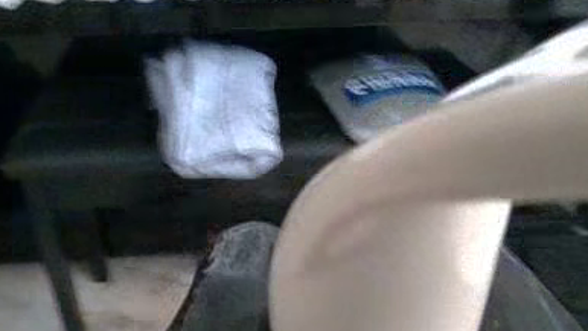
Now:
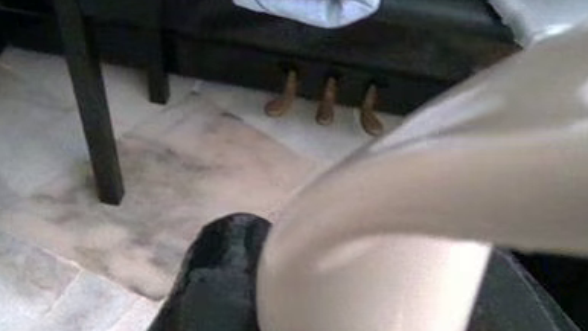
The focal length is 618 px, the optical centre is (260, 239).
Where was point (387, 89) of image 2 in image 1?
hidden
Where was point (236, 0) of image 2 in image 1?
[180, 172]
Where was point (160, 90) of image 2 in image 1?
[103, 271]
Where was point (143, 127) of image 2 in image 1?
[96, 303]
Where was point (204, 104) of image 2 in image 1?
[141, 274]
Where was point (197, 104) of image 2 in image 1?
[135, 276]
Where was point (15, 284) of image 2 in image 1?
out of view
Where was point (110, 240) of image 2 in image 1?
out of view
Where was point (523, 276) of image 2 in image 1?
on the gripper
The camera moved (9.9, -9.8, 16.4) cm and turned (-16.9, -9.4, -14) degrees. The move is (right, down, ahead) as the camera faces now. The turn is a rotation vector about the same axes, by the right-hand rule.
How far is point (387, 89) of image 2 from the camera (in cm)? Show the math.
Match in image 1: hidden, so can't triangulate
Depth by eye ≈ 103.6 cm
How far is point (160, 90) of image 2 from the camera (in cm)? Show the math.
Match in image 1: (103, 271)
Lens distortion: small
With the camera's turn undone = (103, 271) rotated by (16.9, 9.4, 14) degrees = (223, 61)
Disparity in x = 223 - 160 = 63 px
Pixels from centre = 223 - 260 = -37 px
Depth = (focal length · move right - pixels from centre · move ahead) / disparity = (618 · 9.9 - (-37) · 16.4) / 63 = (6118.2 - (-606.8)) / 63 = 6725 / 63 = 106.7 cm
